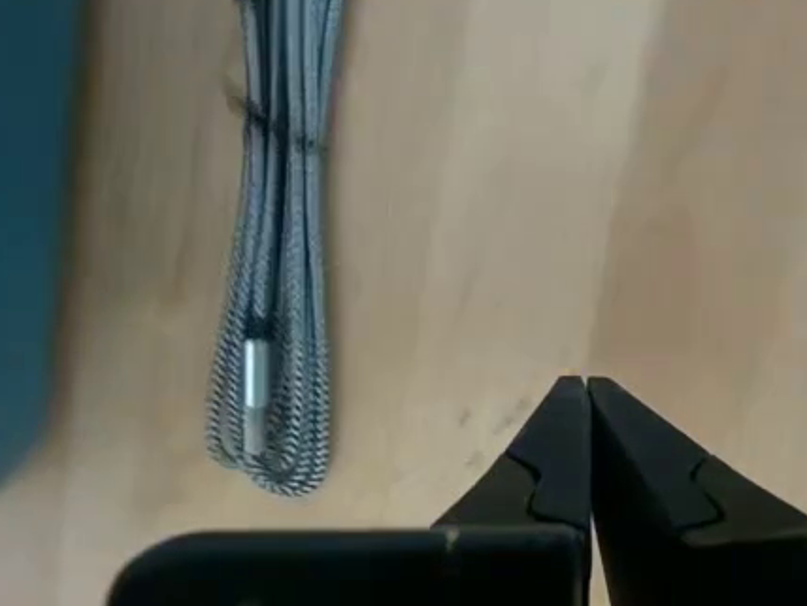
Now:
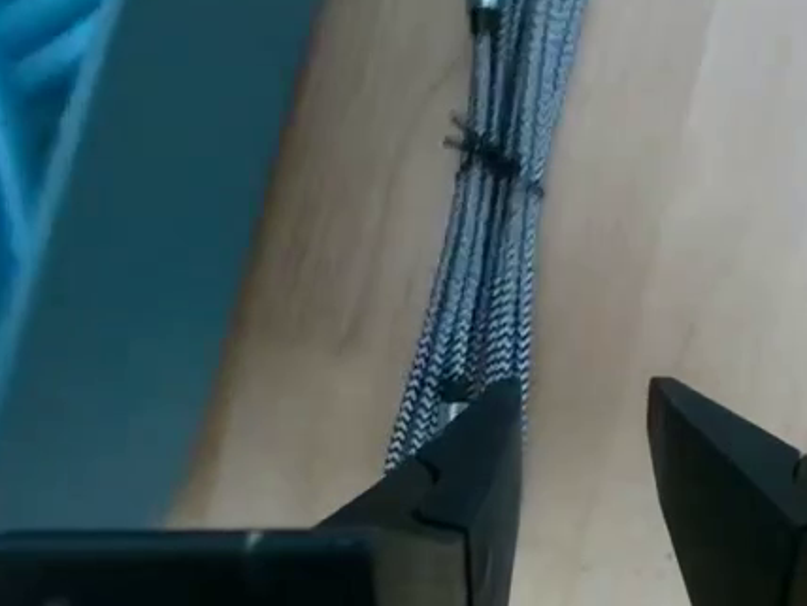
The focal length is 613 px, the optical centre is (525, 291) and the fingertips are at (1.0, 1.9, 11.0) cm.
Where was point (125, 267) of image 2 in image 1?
out of view
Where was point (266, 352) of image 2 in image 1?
[102, 303]
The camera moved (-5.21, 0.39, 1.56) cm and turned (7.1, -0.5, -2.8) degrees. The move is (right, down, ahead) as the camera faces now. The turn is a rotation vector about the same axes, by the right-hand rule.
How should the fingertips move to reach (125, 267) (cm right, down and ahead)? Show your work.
In image 1: out of view, so can't triangulate
Depth by eye ≈ 9.8 cm
Right of the camera = (x − centre x) × depth / focal length = (125 − 525) × 9.8 / 613 = -6.4 cm
Down from the camera = (y − centre y) × depth / focal length = (267 − 291) × 9.8 / 613 = -0.4 cm
From the fingertips = (right, down, depth) − fingertips = (-6.4, -0.4, 9.8) − (1.0, 1.9, 11.0) = (-7.4, -2.3, -1.2) cm
If I closed now, would that point be between the fingertips? no
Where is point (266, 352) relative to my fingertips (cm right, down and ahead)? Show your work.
In image 1: (102, 303)
Lens distortion: small
Corrected for the turn = (102, 303) rotated by (-7.1, 0.5, 2.8) degrees = (105, 359)
Disparity in x = 105 − 266 = -161 px
Pixels from centre = 105 − 525 = -420 px
Depth = (focal length × move right − pixels from centre × move ahead) / disparity = (613 × (-5.21) − (-420) × 1.56) / (-161) = (-3193.73 − (-655.2)) / (-161) = -2538.53 / (-161) = 15.8 cm
Right of the camera = (x − centre x) × depth / focal length = (266 − 525) × 15.8 / 613 = -6.7 cm
Down from the camera = (y − centre y) × depth / focal length = (352 − 291) × 15.8 / 613 = 1.6 cm
From the fingertips = (right, down, depth) − fingertips = (-6.7, 1.6, 15.8) − (1.0, 1.9, 11.0) = (-7.7, -0.3, 4.8) cm
If I closed now, would that point be between the fingertips? no
